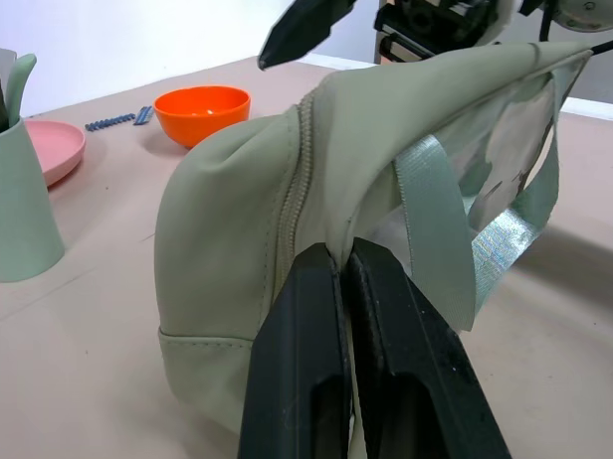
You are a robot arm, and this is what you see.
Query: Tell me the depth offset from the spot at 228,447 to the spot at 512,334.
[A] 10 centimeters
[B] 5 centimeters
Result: B
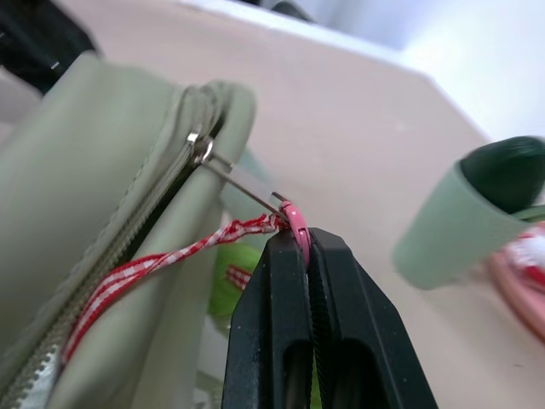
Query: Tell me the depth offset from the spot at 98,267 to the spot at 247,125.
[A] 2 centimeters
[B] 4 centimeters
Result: B
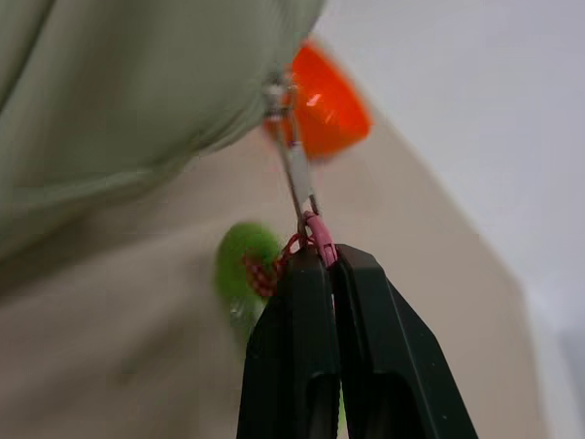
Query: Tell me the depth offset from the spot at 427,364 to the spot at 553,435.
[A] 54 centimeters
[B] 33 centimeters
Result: B
